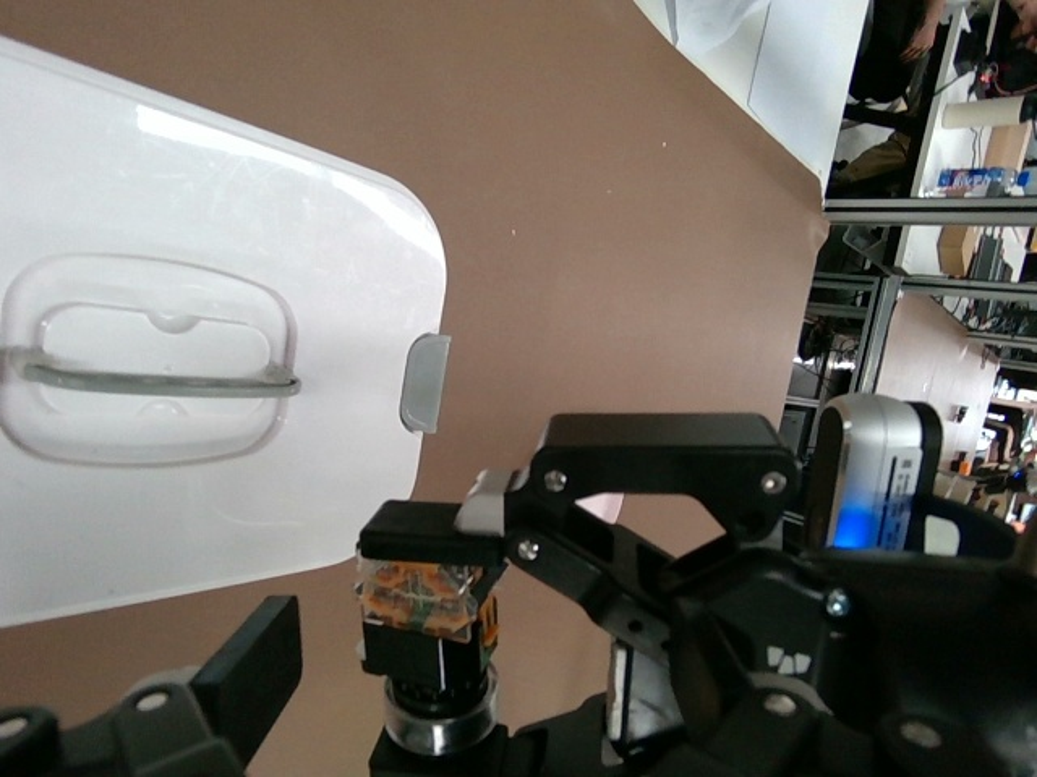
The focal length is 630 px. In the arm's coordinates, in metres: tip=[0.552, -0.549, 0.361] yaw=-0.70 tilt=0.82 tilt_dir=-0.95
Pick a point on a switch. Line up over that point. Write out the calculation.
Switch: pixel (423, 609)
Going straight down, the gripper lands at: (412, 588)
Offset right in the picture ≈ 0.002 m
Offset up in the picture ≈ -0.007 m
Picture right, in the arm's axes = (cos(yaw), sin(yaw)) = (cos(-0.70), sin(-0.70)) = (0.765, -0.644)
Picture up, in the arm's axes = (-sin(yaw), cos(yaw)) = (0.644, 0.765)
Move = offset right · picture right + offset up · picture up = 0.002 · (0.765, -0.644) + (-0.007) · (0.644, 0.765) = (-0.003, -0.007) m
New position = tip + move = (0.552, -0.549) + (-0.003, -0.007) = (0.549, -0.556) m
Length of the move = √((-0.003)² + (-0.007)²) = 0.008 m
Already lined up (within 0.02 m)? 0.008 < 0.02, so yes
